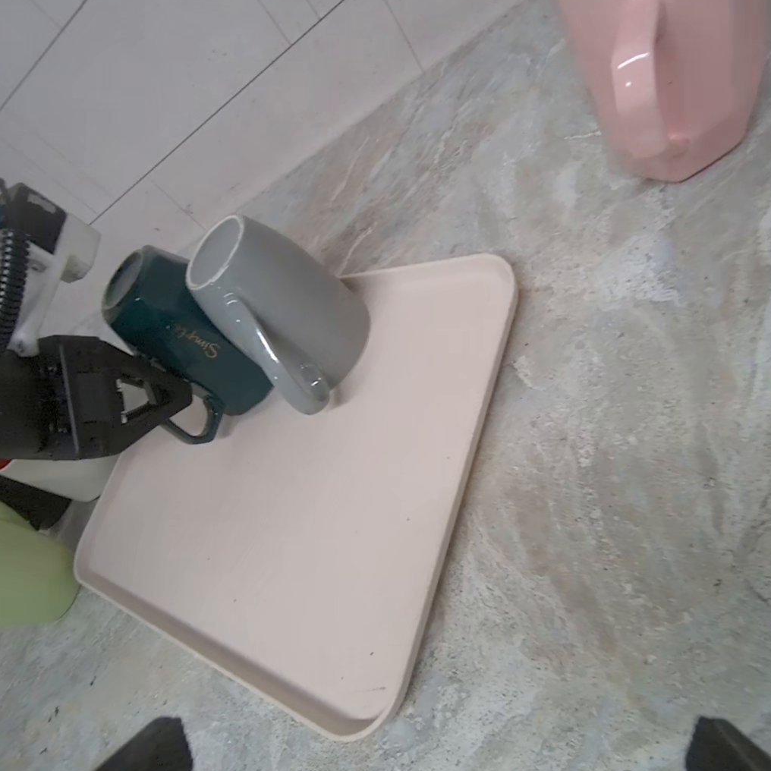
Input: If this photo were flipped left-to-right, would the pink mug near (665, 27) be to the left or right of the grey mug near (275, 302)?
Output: left
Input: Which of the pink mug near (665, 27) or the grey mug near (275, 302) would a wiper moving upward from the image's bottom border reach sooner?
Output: the grey mug
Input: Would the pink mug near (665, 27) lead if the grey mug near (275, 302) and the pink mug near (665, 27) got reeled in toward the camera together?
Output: yes
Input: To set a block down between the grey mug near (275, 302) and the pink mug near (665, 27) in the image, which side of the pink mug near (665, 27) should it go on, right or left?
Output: left
